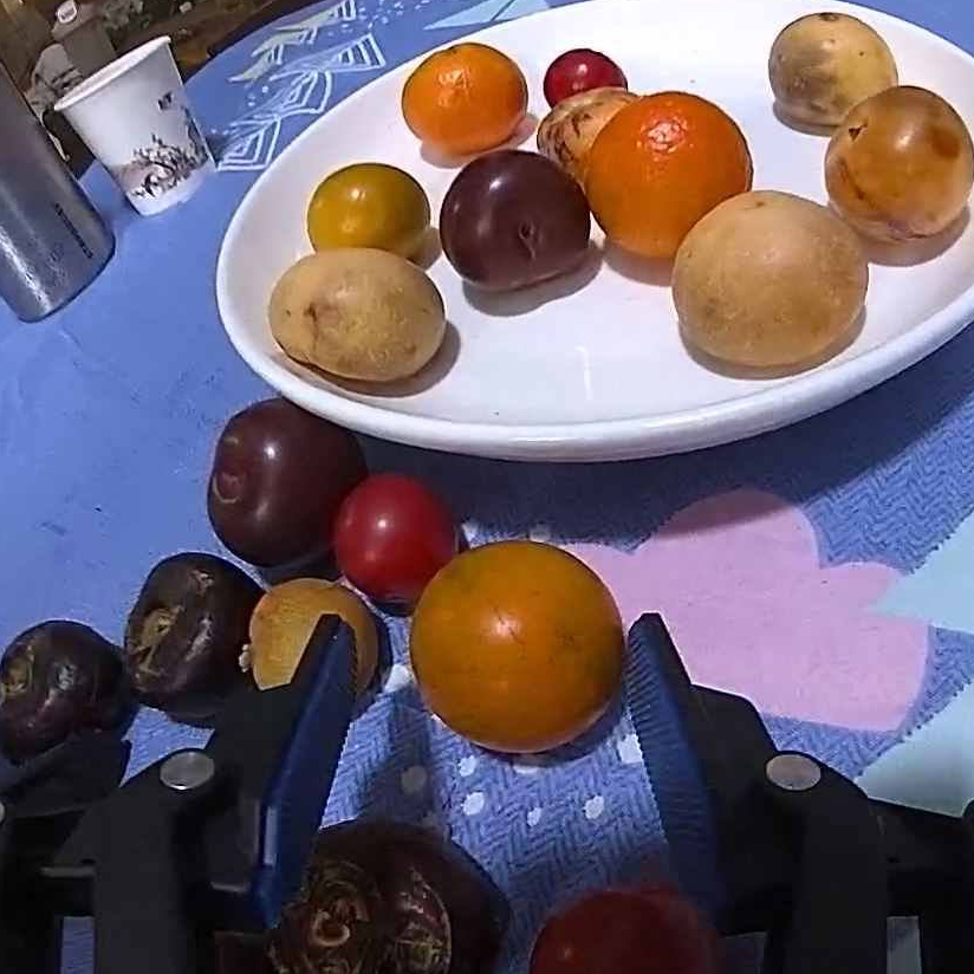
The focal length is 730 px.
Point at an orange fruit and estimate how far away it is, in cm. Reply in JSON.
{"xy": [519, 643], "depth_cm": 11.1}
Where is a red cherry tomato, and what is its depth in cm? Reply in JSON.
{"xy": [623, 968], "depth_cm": 8.1}
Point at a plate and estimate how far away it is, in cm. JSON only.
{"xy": [551, 371], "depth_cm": 17.9}
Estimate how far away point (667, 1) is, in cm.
26.4
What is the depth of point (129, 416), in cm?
23.9
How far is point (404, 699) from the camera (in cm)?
14.5
